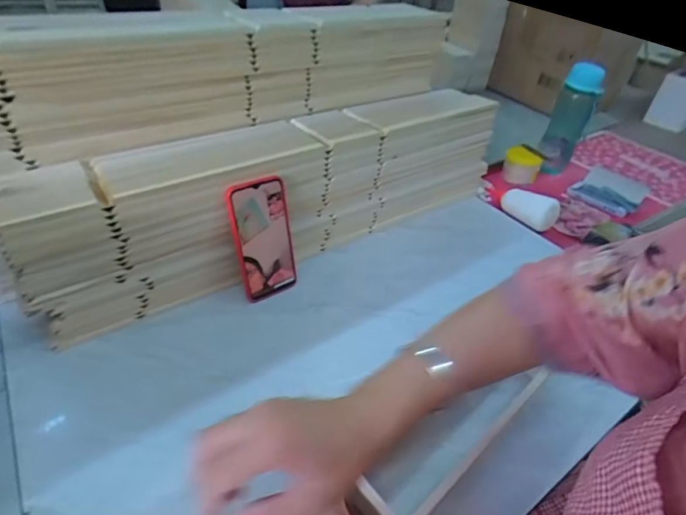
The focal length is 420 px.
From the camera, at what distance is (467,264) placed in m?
0.695

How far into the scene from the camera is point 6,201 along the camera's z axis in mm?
424

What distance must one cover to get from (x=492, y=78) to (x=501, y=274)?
91.5cm

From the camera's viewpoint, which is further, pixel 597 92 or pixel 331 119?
pixel 597 92

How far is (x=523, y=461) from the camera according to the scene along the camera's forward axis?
1.438 feet

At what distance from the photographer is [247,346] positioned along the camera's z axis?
518mm

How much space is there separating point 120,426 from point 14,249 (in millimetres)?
206

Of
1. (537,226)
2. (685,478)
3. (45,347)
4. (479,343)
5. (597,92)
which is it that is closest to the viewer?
(685,478)

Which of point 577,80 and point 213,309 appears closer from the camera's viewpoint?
point 213,309

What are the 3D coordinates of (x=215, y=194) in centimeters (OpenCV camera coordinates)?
(-15.4, -7.6, 50.2)

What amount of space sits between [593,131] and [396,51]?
833mm

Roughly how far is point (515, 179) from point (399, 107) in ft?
1.076

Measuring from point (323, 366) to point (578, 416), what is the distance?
299 millimetres

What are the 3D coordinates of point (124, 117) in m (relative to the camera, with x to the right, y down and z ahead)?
(-0.265, -0.170, 0.508)

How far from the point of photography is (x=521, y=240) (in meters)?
0.756

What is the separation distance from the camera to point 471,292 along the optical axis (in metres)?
0.636

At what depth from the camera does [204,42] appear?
1.631 ft

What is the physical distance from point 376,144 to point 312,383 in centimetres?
35.0

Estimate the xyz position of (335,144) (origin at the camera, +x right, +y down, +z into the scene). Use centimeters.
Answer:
(-1.0, -15.6, 57.5)

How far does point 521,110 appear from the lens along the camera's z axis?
1.316 metres

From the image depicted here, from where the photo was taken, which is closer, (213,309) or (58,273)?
(58,273)

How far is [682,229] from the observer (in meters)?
0.269

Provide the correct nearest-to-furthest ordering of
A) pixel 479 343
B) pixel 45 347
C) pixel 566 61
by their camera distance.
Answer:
pixel 479 343 < pixel 45 347 < pixel 566 61
